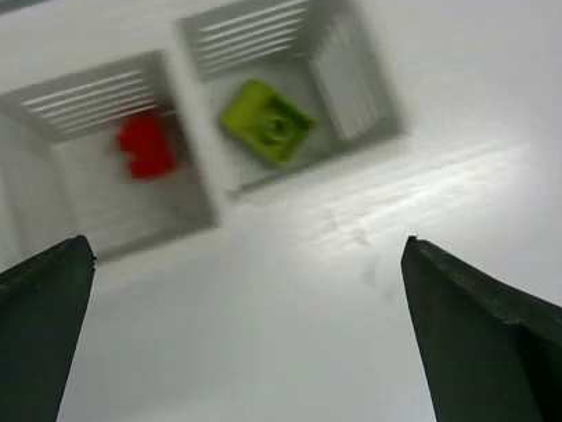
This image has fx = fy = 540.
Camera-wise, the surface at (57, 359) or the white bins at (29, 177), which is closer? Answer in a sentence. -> The surface at (57, 359) is nearer.
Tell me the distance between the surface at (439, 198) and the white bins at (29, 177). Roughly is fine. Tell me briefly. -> Close to 23 cm.
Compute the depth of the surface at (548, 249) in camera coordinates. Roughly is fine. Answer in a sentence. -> That's 34 cm.
